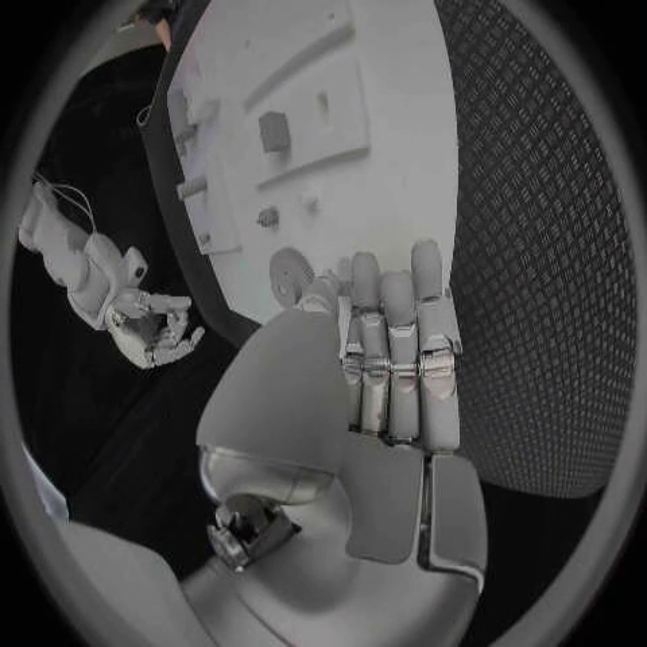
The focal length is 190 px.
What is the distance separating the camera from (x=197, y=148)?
0.573 feet

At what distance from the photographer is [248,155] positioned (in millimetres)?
138

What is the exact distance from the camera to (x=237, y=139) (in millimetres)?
136

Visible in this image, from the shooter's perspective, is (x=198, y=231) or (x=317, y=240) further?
(x=198, y=231)

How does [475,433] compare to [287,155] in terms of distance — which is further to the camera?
[475,433]

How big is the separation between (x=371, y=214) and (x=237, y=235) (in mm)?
176

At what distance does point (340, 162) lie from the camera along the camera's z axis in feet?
0.353

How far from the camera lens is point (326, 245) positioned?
150 mm

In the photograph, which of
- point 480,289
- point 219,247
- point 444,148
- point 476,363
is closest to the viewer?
point 444,148

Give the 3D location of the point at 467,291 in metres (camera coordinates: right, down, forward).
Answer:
(0.098, -0.019, 0.105)

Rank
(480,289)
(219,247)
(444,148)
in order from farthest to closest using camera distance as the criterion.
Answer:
1. (219,247)
2. (480,289)
3. (444,148)

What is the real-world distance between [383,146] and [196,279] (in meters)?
0.534

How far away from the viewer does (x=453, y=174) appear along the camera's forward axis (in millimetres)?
78

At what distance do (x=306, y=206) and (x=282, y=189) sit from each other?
0.098 feet

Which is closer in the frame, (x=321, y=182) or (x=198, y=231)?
(x=321, y=182)

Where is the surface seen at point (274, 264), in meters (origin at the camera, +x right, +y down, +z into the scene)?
(-0.055, -0.050, 0.183)

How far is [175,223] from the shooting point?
357 millimetres

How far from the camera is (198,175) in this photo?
181 mm

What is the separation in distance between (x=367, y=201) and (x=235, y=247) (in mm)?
183

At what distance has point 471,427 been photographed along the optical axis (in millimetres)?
148

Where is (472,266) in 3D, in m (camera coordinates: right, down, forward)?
(0.096, -0.031, 0.095)

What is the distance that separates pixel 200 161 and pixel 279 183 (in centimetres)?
16.8

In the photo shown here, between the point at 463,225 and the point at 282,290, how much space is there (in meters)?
0.163
